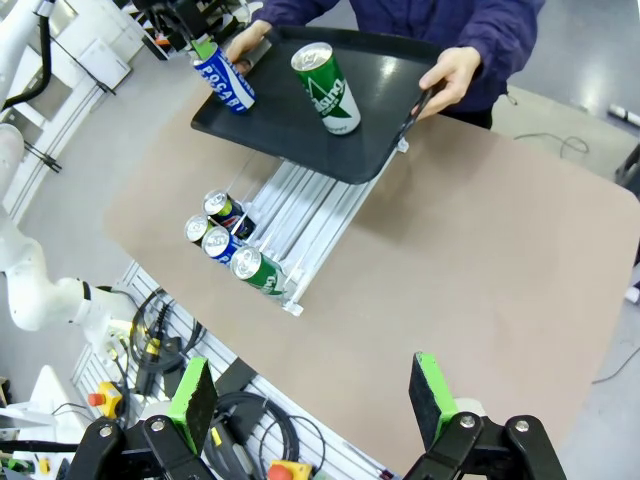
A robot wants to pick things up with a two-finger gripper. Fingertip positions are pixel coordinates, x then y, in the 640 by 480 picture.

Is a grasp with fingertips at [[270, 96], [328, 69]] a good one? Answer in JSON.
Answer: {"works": false, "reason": "finger_hits_object"}

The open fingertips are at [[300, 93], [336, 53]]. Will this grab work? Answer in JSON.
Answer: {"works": true}

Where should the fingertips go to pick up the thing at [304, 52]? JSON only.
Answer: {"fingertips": [[295, 86], [345, 60]]}

